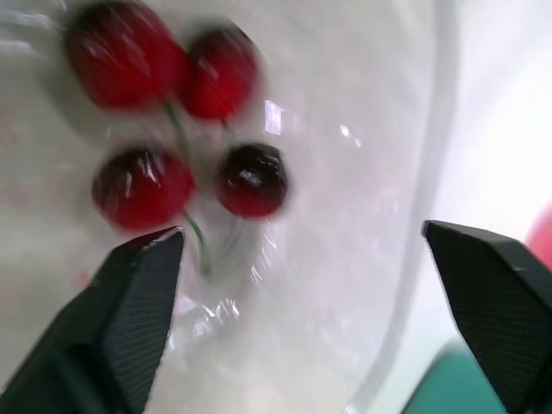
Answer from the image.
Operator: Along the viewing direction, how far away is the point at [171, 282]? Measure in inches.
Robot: 3.5 inches.
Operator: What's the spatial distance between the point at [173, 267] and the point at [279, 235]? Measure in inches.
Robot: 3.5 inches.
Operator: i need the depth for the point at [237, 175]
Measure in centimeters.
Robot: 13.1 centimeters.
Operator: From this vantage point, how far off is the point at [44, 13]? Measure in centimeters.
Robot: 9.0 centimeters.
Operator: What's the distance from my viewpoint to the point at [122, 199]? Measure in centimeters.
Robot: 10.4 centimeters.
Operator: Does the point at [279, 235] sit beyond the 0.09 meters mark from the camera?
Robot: Yes.
